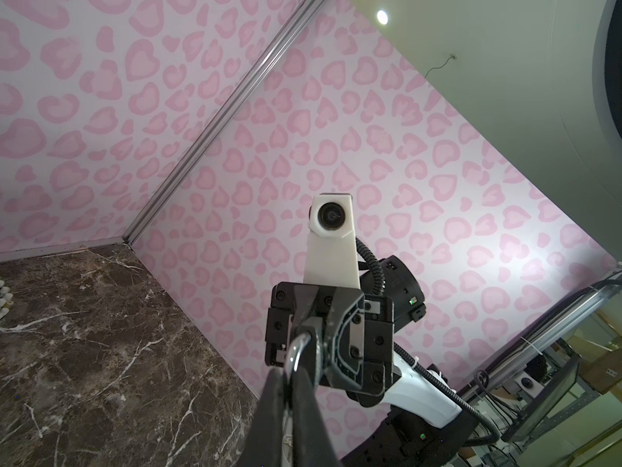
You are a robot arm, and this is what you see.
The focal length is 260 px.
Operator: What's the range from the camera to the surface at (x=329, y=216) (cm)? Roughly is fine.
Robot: 22 centimeters.
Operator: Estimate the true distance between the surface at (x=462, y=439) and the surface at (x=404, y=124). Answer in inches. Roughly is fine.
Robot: 26 inches.
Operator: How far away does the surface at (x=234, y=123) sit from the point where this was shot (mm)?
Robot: 772 millimeters.
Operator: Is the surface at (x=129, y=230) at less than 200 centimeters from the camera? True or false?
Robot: True.
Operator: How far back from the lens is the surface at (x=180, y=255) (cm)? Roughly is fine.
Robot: 83 centimeters.
